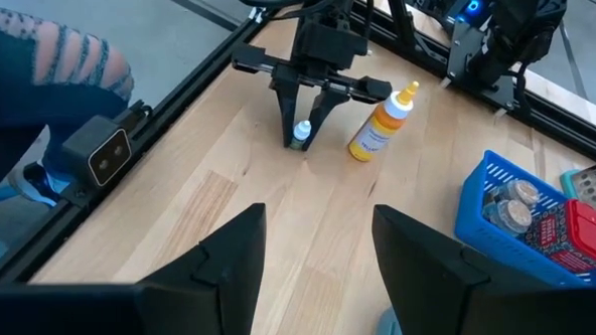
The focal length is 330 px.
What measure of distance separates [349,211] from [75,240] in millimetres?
262

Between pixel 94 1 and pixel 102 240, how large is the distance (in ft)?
5.792

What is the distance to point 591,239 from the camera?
33.3 centimetres

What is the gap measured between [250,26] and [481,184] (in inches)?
14.94

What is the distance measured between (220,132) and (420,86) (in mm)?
343

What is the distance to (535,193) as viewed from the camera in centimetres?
38.3

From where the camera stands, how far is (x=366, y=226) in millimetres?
362

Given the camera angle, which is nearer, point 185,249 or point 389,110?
point 185,249

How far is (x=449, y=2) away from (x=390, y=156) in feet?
6.871

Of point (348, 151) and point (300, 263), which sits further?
point (348, 151)

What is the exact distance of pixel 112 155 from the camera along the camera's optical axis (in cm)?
27.8

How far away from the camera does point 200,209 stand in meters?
0.315

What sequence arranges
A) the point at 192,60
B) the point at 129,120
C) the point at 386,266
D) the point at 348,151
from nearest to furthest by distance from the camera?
the point at 386,266, the point at 129,120, the point at 348,151, the point at 192,60

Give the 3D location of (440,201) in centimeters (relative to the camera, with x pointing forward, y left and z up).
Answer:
(41.3, -17.9, -4.3)

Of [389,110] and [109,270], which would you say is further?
[389,110]

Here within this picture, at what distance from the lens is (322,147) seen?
40.2 cm

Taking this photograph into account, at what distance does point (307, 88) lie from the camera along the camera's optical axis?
0.451 metres

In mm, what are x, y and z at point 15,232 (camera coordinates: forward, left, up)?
(924, 815, -189)

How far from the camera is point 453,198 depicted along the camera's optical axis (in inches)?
16.67

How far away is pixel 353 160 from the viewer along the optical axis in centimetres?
40.6

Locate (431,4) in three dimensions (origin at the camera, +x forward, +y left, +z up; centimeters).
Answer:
(224.0, -91.9, 112.3)

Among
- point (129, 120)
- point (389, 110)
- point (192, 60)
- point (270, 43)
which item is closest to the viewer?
point (129, 120)

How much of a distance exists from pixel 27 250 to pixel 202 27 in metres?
1.654
